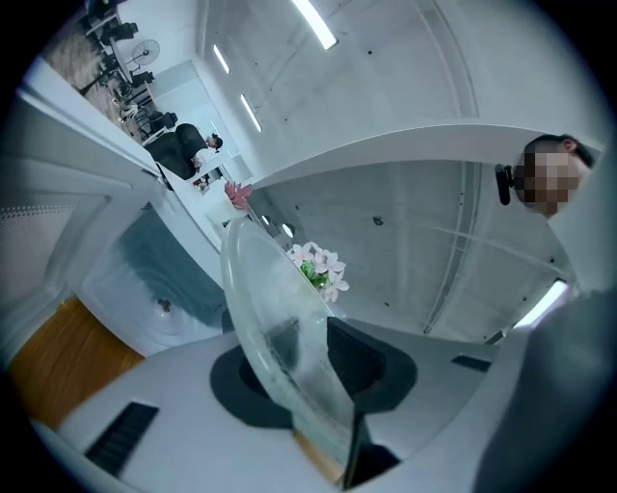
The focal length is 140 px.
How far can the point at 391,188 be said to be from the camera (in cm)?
186.4

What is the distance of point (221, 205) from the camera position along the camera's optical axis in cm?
20.9

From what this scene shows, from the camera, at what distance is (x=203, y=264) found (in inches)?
6.18

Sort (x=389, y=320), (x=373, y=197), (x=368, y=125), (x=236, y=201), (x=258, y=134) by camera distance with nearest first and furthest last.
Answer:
1. (x=236, y=201)
2. (x=368, y=125)
3. (x=373, y=197)
4. (x=258, y=134)
5. (x=389, y=320)

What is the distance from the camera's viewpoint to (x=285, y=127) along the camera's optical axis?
2635 mm

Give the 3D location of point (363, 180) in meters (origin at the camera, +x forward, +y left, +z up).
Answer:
(2.130, -0.880, 1.069)

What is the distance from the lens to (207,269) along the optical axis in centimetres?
16.1

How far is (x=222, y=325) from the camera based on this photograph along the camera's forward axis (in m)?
0.308

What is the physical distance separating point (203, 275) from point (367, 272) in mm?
3690

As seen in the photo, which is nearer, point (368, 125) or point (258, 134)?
point (368, 125)

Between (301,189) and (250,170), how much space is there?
211.0cm

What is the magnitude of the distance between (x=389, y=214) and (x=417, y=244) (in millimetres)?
684

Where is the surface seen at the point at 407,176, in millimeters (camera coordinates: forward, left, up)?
(1593, -1294, 930)

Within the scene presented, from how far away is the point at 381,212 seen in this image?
7.393 feet

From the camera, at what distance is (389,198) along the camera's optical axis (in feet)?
6.521

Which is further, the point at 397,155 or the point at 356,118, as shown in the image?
the point at 356,118

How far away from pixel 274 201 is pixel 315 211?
2.019 metres

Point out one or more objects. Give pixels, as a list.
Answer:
- plate (276,318)
